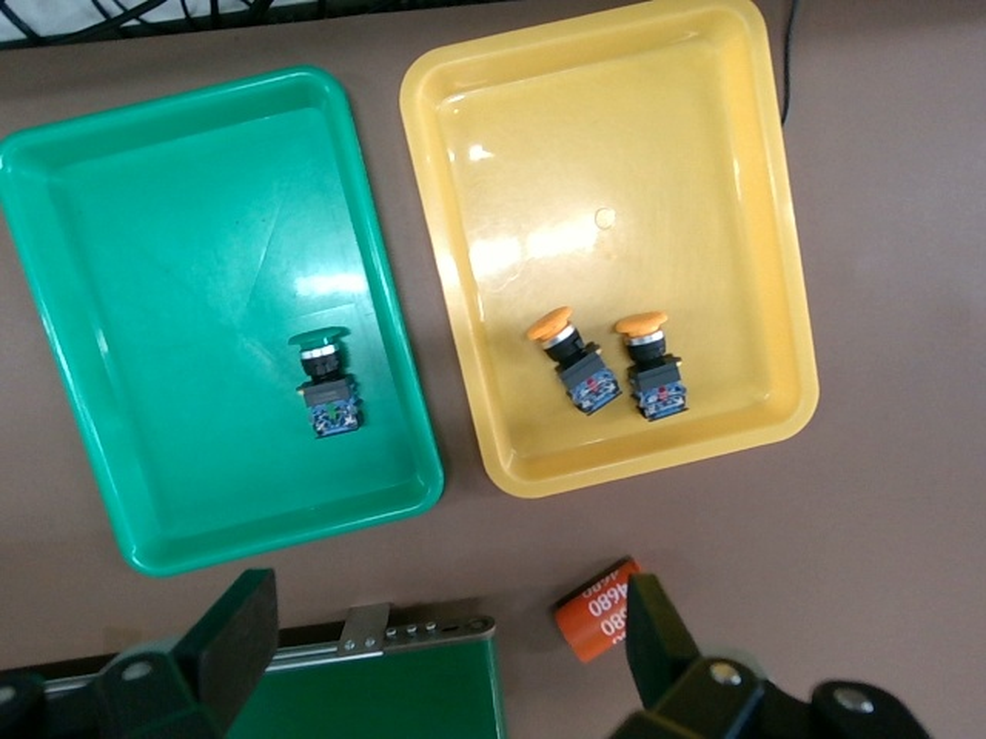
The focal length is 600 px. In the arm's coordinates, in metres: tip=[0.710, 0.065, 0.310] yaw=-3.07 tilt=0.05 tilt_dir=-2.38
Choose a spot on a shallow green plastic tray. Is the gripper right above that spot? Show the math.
Shallow green plastic tray: at (193, 230)
Spot straight below the gripper: (464, 414)
Error right in the picture: about -0.200 m
Error up in the picture: about 0.144 m
Picture right, in the arm's axes = (cos(yaw), sin(yaw)) = (cos(-3.07), sin(-3.07)) = (-0.997, -0.072)
Picture up, in the arm's axes = (-sin(yaw), cos(yaw)) = (0.072, -0.997)
Move = error right * picture right + error up * picture up = -0.200 * (-0.997, -0.072) + 0.144 * (0.072, -0.997) = (0.210, -0.129) m
Target = tip + move = (0.710, 0.065) + (0.210, -0.129) = (0.920, -0.064) m
Distance to move = sqrt(0.210^2 + (-0.129)^2) = 0.246 m
Lined up (within 0.02 m)? 0.246 >= 0.02, so no
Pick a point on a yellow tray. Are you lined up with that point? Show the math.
Yellow tray: at (601, 168)
Spot straight below the gripper: (464, 414)
Error right in the picture: about 0.107 m
Error up in the picture: about 0.187 m
Picture right, in the arm's axes = (cos(yaw), sin(yaw)) = (cos(-3.07), sin(-3.07)) = (-0.997, -0.072)
Picture up, in the arm's axes = (-sin(yaw), cos(yaw)) = (0.072, -0.997)
Move = error right * picture right + error up * picture up = 0.107 * (-0.997, -0.072) + 0.187 * (0.072, -0.997) = (-0.093, -0.194) m
Target = tip + move = (0.710, 0.065) + (-0.093, -0.194) = (0.617, -0.129) m
Distance to move = sqrt((-0.093)^2 + (-0.194)^2) = 0.215 m
Lined up (within 0.02 m)? 0.215 >= 0.02, so no
